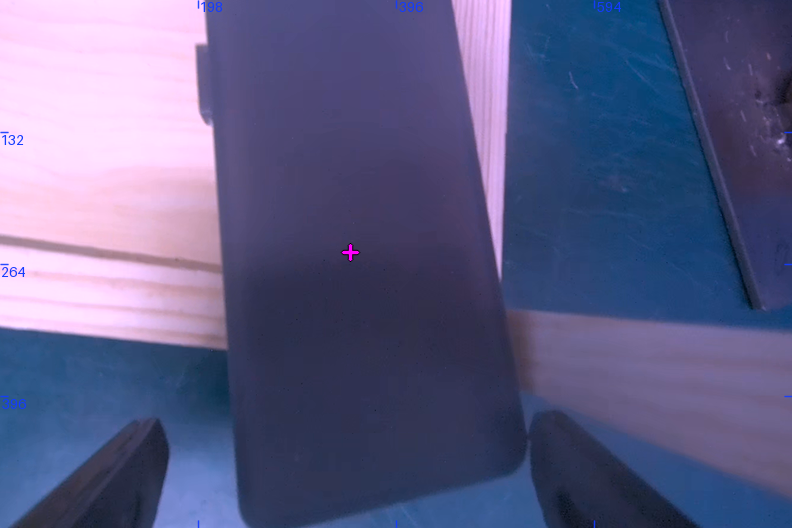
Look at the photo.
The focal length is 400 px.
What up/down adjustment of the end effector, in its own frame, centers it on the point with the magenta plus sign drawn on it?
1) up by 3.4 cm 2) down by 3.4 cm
1
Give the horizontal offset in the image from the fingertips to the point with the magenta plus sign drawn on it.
Right by 0.2 cm.
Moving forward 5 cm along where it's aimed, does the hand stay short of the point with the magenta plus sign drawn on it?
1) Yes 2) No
2
